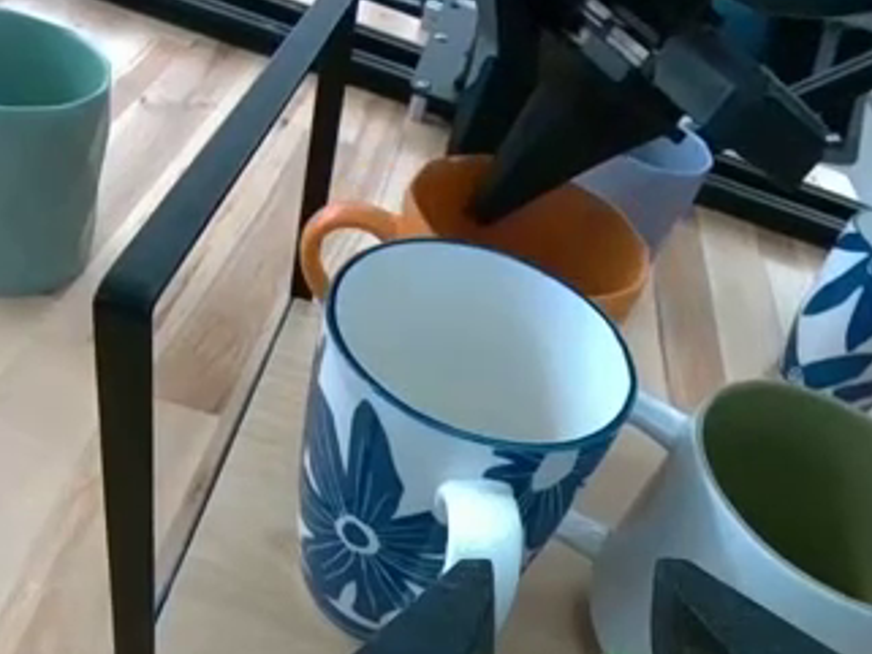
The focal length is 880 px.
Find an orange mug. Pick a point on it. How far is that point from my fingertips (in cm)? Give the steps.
Where the fingertips would meet: at (584, 601), depth: about 11.0 cm
Orange mug: at (566, 232), depth: about 34.3 cm
Ahead = object depth - fingertip depth = 34.3 - 11.0 = 23.3 cm
Right of the fingertips: about 1.5 cm
Down from the fingertips: about -10.3 cm
Straight-line distance = sqrt(ahead^2 + right^2 + down^2) = sqrt(23.3^2 + 1.5^2 + (-10.3)^2) = 25.5 cm
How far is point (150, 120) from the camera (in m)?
0.545
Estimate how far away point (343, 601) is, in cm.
26.6
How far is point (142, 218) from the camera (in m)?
0.474
